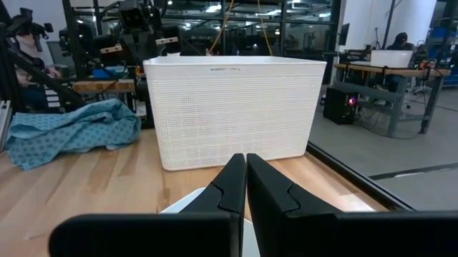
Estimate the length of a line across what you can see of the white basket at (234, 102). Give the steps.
Physical size: about 33.3 cm
Opposite edges: (153, 114), (314, 108)
Size in the image = sqrt((314 - 153)^2 + (114 - 108)^2) = 161 px
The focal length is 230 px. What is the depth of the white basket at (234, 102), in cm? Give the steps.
Distance from the camera = focal length * physical size / size in the image = 230 * 33.3 / 161 = 47.6 cm
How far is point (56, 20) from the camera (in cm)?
306.2
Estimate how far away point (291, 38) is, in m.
4.747
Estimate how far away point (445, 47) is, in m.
3.306
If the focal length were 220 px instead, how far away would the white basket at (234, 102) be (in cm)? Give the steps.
Distance from the camera = focal length * physical size / size in the image = 220 * 33.3 / 161 = 45.5 cm
